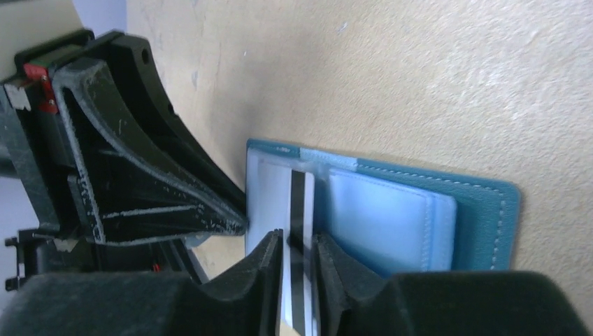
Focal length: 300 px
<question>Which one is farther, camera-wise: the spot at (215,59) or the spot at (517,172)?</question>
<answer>the spot at (215,59)</answer>
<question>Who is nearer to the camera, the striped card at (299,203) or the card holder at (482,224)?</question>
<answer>the card holder</answer>
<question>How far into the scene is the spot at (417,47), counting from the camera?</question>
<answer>11.0 cm</answer>
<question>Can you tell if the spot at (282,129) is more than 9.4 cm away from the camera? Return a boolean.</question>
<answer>true</answer>
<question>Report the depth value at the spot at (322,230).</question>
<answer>14.6 cm</answer>
